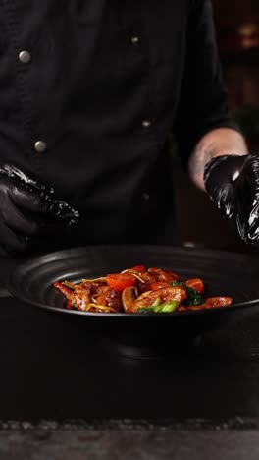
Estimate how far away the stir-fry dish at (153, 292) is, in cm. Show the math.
Endpoints: (64, 298), (231, 298)
True size: about 16.9 cm
Apparent size = 231 - 64 = 167 px
Focal length: about 980 px
Depth = focal length * true size / apparent size = 980 * 16.9 / 167 = 99.2 cm
